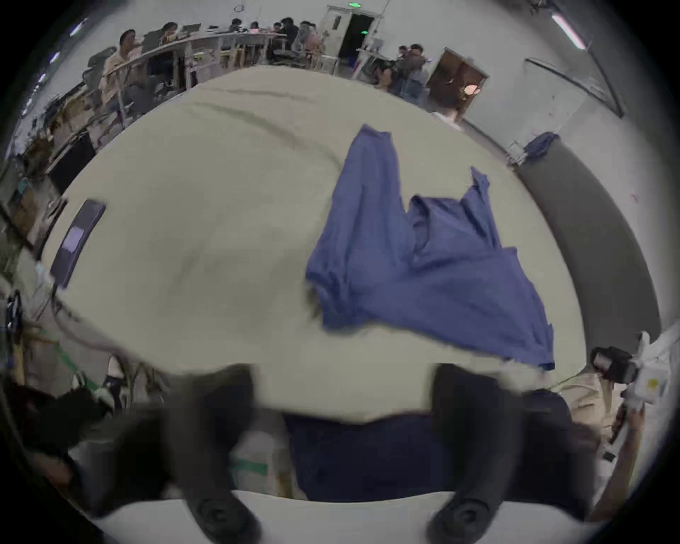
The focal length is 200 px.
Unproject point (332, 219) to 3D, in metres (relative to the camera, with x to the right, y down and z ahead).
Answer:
(-0.011, -0.072, 0.267)

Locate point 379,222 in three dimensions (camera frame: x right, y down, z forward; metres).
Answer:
(0.058, -0.074, 0.288)

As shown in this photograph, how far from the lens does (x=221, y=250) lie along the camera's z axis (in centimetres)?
21.4

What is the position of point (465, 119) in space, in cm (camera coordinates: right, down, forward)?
(431.5, -527.4, 473.9)

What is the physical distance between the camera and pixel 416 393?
20.6 centimetres

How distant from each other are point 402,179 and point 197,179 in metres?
0.386

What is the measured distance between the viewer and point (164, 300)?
0.554ft

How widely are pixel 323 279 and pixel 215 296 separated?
0.401 feet

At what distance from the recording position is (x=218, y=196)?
244 millimetres

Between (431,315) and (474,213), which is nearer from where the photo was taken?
(431,315)

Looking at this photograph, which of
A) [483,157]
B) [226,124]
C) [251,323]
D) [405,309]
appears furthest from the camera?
[483,157]

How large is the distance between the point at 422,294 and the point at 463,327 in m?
0.088

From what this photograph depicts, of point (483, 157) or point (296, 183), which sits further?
point (483, 157)

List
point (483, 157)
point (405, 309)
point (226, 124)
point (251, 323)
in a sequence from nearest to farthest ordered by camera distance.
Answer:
point (251, 323)
point (405, 309)
point (226, 124)
point (483, 157)

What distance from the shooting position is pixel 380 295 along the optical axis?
23.7cm

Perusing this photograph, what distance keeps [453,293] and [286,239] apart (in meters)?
0.252

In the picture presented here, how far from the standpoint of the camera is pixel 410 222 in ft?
1.055

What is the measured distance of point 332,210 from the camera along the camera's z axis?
0.276 metres

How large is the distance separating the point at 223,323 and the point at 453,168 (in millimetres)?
718

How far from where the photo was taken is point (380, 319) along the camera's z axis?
0.227m

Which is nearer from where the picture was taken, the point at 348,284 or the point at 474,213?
the point at 348,284

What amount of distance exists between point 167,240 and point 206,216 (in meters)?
0.063

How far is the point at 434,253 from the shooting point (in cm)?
29.5
